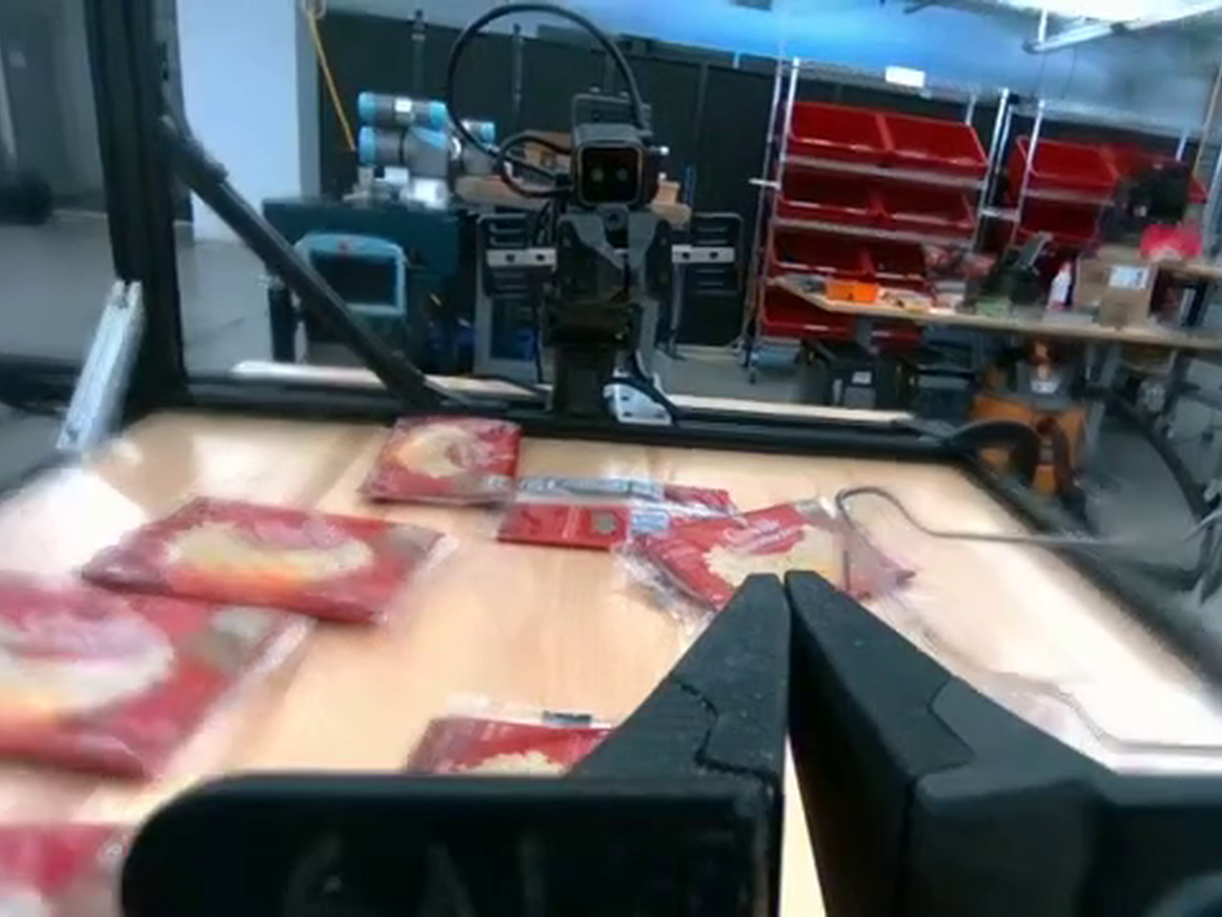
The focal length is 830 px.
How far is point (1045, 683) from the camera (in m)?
0.446
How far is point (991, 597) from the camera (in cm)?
54.0
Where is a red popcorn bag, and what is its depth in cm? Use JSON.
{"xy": [230, 551], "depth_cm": 45.2}
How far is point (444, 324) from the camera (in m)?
2.795
